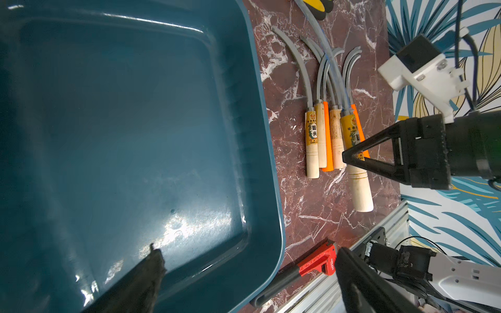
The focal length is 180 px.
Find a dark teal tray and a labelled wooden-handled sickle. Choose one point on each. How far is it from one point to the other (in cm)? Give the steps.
Dark teal tray: pixel (136, 150), depth ≈ 20.6 cm
Labelled wooden-handled sickle: pixel (334, 113), depth ≈ 39.8 cm
Offset in the image plane ≈ 33.8 cm
Depth offset = 39.8 - 20.6 = 19.2 cm
Straight-line distance = √(offset in the image plane² + depth offset²) = √(33.8² + 19.2²) = 38.9 cm
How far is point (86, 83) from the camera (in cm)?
18.4
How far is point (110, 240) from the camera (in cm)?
19.3
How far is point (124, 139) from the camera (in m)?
0.200
